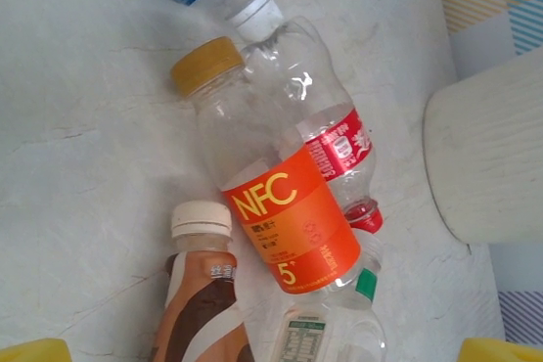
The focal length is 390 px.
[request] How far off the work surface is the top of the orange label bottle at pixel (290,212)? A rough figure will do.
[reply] 6 cm
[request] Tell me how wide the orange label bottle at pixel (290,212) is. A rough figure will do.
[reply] 5 cm
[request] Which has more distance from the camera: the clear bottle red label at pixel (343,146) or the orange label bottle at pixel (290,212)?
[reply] the clear bottle red label
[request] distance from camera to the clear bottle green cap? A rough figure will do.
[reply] 26 cm
